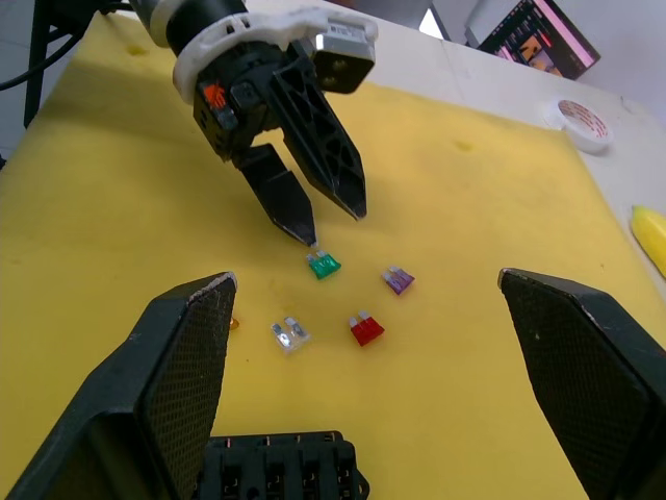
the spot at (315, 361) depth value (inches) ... 9
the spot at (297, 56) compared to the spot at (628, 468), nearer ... spot at (628, 468)
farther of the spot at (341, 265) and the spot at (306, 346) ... spot at (341, 265)
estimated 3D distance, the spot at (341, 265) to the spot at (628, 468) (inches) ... 9
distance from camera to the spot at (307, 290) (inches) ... 10
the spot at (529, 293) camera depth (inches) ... 4
